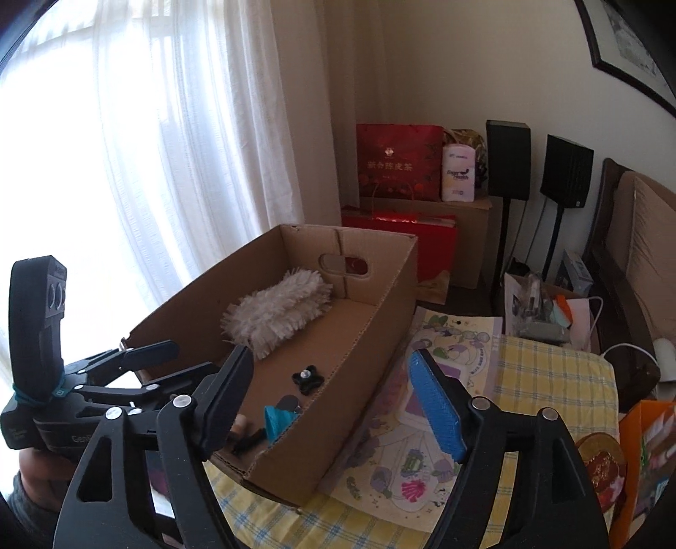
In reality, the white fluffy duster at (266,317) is 81 mm wide.
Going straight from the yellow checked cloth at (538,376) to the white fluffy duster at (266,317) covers 412 mm.
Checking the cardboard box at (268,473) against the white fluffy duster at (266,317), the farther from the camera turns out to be the white fluffy duster.
